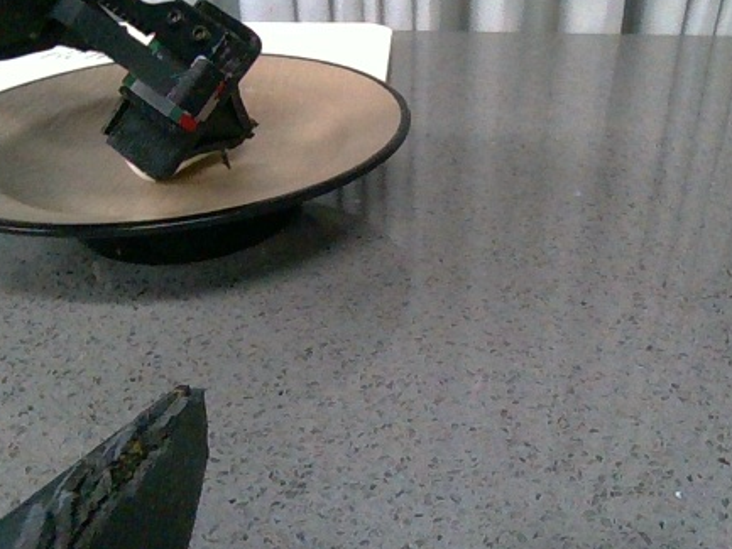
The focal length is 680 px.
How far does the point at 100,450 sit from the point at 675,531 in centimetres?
15.5

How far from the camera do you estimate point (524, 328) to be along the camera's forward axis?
25.6 cm

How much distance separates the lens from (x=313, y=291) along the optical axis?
28.1cm

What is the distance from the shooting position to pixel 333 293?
279 mm

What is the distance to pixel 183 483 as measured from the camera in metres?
0.093

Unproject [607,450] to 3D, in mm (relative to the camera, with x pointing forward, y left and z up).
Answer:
(202, -74, -54)

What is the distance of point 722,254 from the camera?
0.300 meters

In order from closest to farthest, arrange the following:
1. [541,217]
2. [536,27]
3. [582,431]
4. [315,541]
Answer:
[315,541]
[582,431]
[541,217]
[536,27]

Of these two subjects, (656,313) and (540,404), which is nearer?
(540,404)

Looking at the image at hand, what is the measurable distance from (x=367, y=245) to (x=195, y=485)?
22.0 centimetres

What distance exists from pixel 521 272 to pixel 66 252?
0.204 m

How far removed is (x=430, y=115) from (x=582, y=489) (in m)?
0.326

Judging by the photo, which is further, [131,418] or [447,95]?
[447,95]

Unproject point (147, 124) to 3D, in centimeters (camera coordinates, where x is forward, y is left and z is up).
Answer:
(29.9, 9.5, 6.6)

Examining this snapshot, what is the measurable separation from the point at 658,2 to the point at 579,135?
13.26 inches

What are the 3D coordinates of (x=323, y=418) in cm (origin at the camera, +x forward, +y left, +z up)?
(21.8, 1.3, -4.6)

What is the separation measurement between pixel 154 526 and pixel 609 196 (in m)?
0.318

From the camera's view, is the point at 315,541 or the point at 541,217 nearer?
the point at 315,541

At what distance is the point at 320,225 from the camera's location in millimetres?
328

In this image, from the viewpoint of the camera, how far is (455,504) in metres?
0.187

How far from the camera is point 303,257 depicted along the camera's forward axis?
0.997ft

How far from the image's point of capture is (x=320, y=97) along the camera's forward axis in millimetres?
381

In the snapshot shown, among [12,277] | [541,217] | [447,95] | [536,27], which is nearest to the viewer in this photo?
[12,277]
